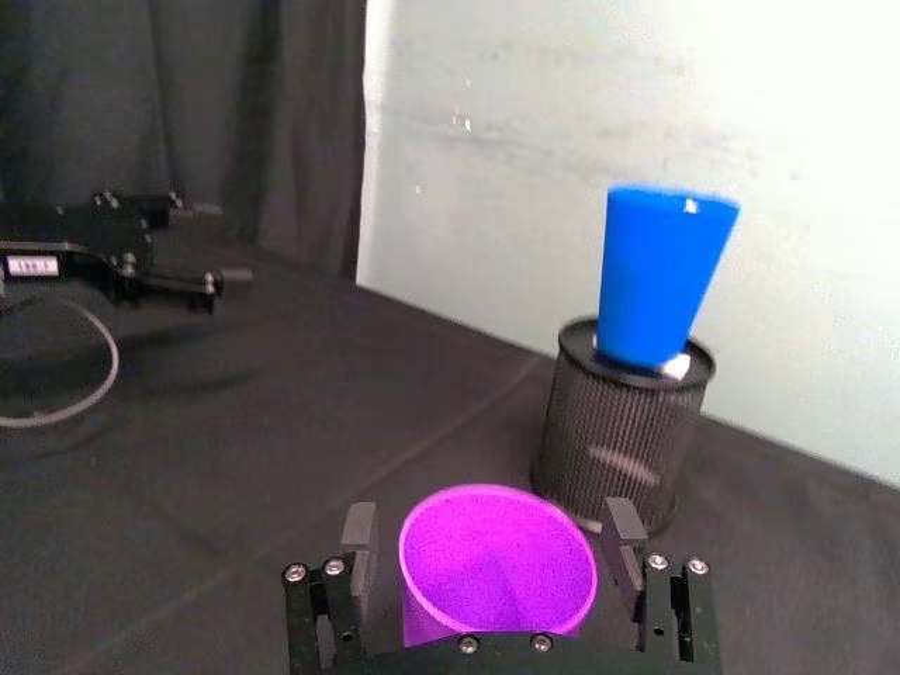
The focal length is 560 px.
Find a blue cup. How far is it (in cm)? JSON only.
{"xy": [667, 235], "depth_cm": 24.8}
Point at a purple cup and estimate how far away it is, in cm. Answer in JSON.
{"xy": [495, 558], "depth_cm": 17.7}
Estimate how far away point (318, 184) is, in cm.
92.0
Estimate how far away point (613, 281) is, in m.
0.277
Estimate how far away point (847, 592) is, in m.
0.285
